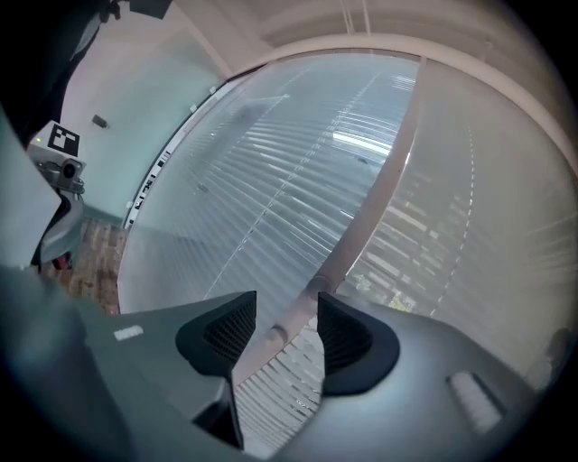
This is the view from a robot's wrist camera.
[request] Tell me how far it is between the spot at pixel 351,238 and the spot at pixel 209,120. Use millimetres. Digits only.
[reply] 911
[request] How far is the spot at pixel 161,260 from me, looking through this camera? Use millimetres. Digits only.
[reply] 357
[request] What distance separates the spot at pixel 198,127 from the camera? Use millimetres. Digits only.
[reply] 593
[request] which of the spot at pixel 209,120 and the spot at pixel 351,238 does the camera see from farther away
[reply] spot at pixel 209,120
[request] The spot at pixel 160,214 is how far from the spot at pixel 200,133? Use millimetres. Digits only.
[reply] 454
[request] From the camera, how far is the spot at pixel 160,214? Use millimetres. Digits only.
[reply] 474
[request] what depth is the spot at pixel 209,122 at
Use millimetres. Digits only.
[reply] 563
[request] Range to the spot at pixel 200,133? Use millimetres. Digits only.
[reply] 555
